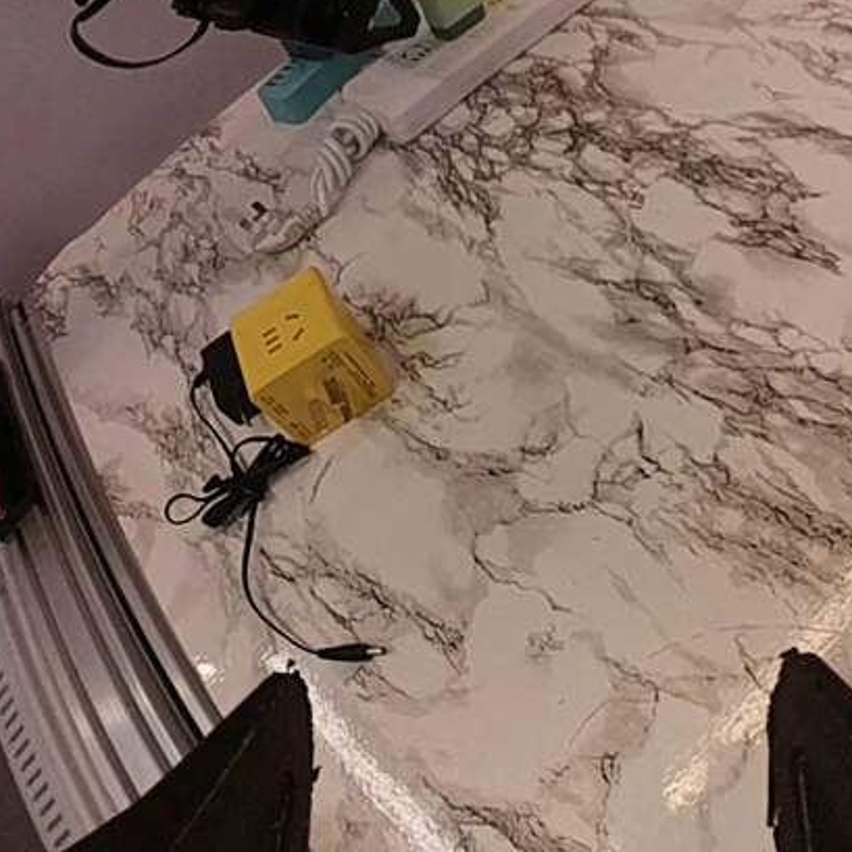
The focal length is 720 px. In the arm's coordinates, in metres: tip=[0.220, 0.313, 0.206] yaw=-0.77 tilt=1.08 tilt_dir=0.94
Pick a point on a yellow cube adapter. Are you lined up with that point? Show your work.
Yellow cube adapter: at (313, 371)
Spot straight below the gripper: (655, 755)
Offset right in the picture ≈ -0.146 m
Offset up in the picture ≈ 0.178 m
Picture right, in the arm's axes = (cos(yaw), sin(yaw)) = (cos(-0.77), sin(-0.77)) = (0.718, -0.696)
Picture up, in the arm's axes = (-sin(yaw), cos(yaw)) = (0.696, 0.718)
Move = offset right × picture right + offset up × picture up = -0.146 × (0.718, -0.696) + 0.178 × (0.696, 0.718) = (0.019, 0.229) m
Goal = tip + move = (0.220, 0.313) + (0.019, 0.229) = (0.239, 0.542) m
Distance to move = √(0.019² + 0.229²) = 0.230 m
Lined up (within 0.02 m)? 0.230 ≥ 0.02, so no
